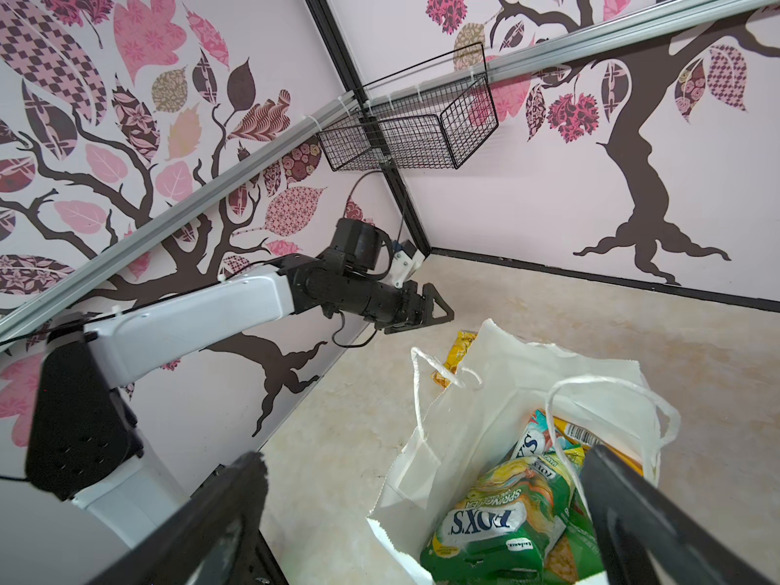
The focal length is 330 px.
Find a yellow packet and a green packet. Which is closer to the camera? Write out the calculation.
Yellow packet: pixel (460, 336), depth ≈ 69.8 cm
Green packet: pixel (500, 531), depth ≈ 28.7 cm
Comparison: 28.7 < 69.8
Answer: green packet
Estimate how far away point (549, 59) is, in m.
0.506
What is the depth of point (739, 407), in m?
0.439
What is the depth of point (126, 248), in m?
0.540
